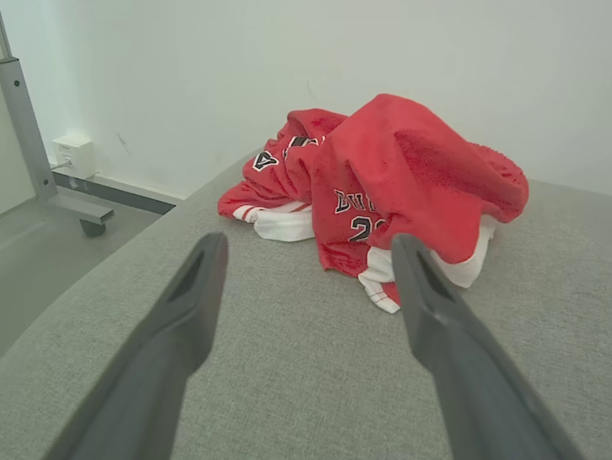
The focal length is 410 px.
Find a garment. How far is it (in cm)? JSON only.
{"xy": [363, 176], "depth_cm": 25.3}
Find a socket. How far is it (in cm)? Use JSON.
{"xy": [71, 145], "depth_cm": 97.4}
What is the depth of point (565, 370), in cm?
24.8
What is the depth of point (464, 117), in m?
0.663
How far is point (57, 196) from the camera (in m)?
0.943
